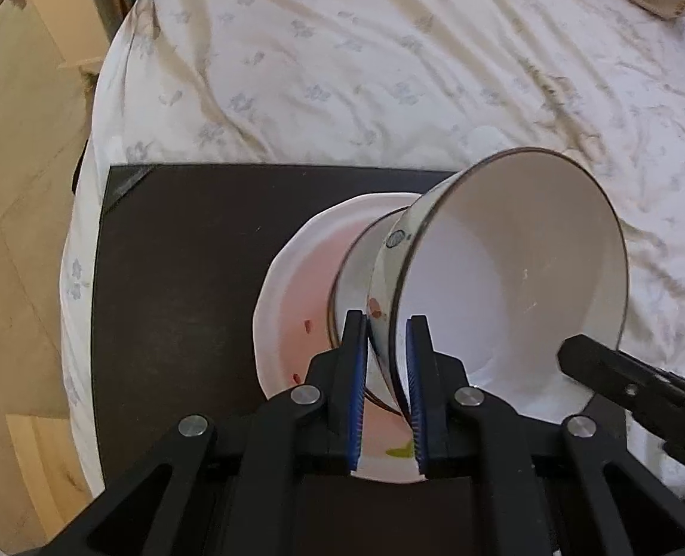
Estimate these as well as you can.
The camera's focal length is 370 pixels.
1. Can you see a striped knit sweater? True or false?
False
